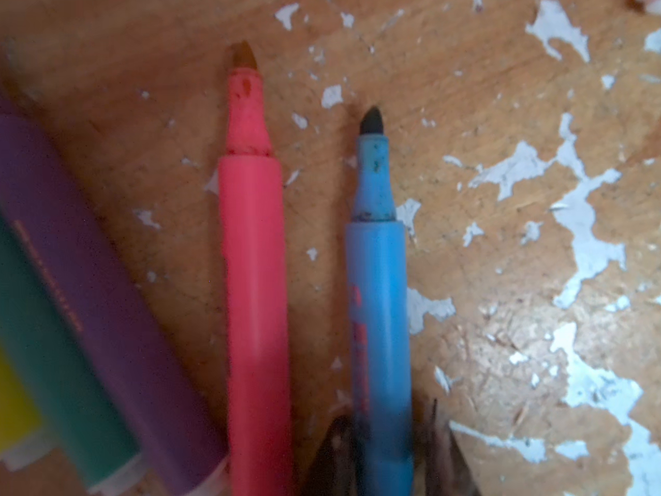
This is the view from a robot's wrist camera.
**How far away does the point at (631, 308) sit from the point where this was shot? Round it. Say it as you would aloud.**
nine centimetres

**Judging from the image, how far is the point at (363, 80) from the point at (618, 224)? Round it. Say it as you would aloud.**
eight centimetres

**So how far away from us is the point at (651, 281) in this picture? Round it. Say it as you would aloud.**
nine centimetres

